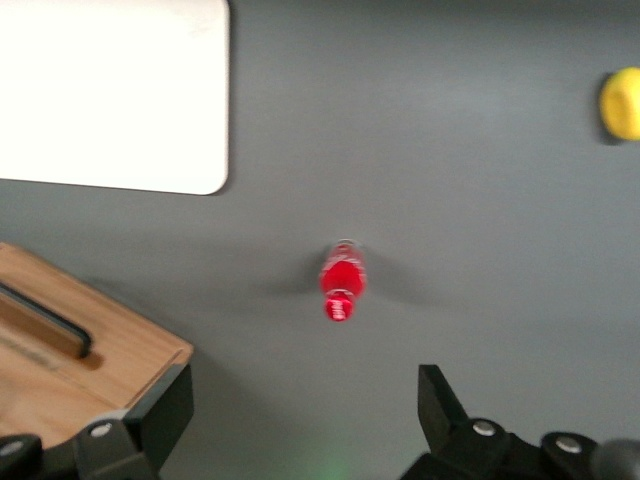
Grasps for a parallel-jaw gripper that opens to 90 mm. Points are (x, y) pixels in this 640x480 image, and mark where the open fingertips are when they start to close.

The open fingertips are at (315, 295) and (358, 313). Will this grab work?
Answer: Yes

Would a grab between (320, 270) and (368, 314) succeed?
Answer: Yes

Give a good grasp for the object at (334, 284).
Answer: [[317, 289], [365, 294]]

